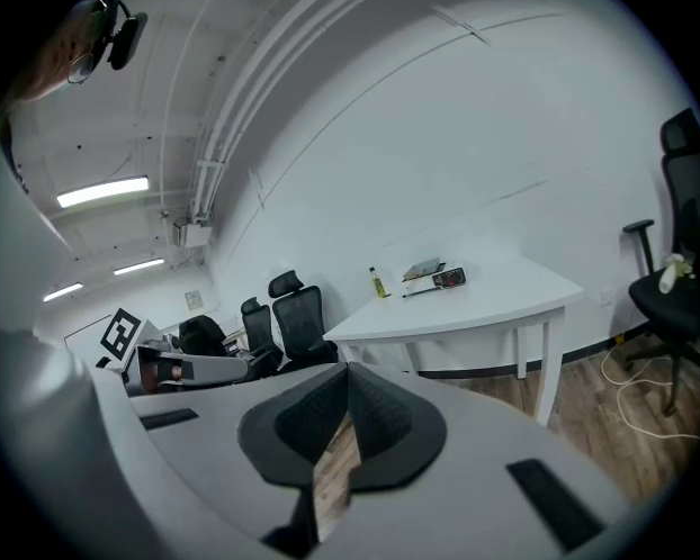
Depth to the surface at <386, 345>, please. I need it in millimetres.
1316 mm
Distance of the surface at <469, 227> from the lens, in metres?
0.804 m
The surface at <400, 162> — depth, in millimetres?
920 mm
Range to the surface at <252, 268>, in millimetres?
2499 mm
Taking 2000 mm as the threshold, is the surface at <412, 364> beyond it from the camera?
no
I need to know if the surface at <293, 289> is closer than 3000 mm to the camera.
yes
